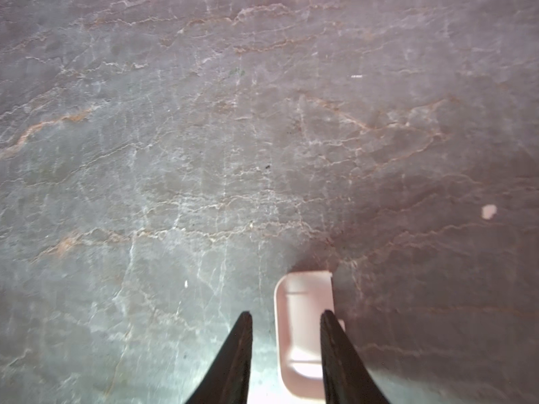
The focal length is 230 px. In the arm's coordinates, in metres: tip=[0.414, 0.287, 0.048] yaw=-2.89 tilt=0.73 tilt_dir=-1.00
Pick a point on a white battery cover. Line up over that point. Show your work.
White battery cover: pixel (303, 315)
Spot straight below the gripper: (295, 309)
Offset right in the image ≈ 0.004 m
Offset up in the image ≈ -0.003 m
Image right, in the arm's axes = (cos(yaw), sin(yaw)) = (cos(-2.89), sin(-2.89)) = (-0.969, -0.249)
Image up, in the arm's axes = (-sin(yaw), cos(yaw)) = (0.249, -0.969)
Move = offset right · image right + offset up · image up = 0.004 · (-0.969, -0.249) + (-0.003) · (0.249, -0.969) = (-0.005, 0.002) m
Target = tip + move = (0.414, 0.287) + (-0.005, 0.002) = (0.409, 0.289) m
Distance to move = √((-0.005)² + 0.002²) = 0.005 m
Lined up before the move (within 0.02 m)? 0.005 < 0.02, so yes
